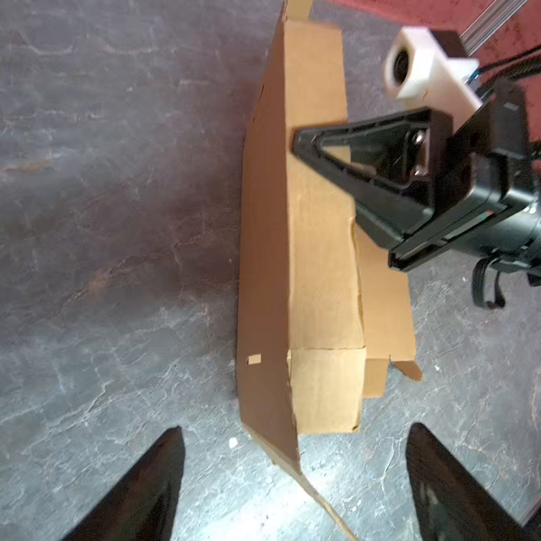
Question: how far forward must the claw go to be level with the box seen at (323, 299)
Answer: 6.3 centimeters

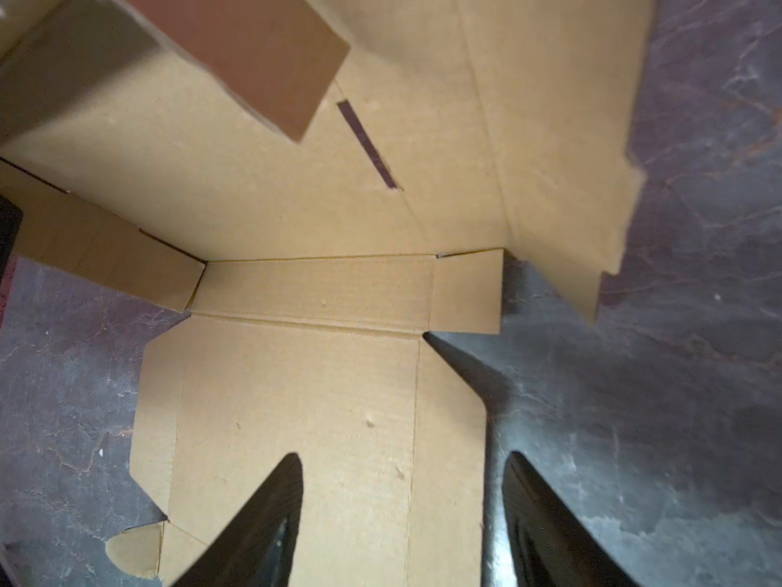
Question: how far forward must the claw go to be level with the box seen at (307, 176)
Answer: 7.1 centimeters

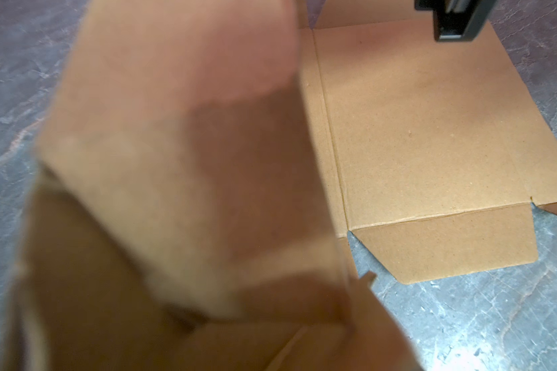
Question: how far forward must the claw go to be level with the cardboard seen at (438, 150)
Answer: 10.6 centimeters

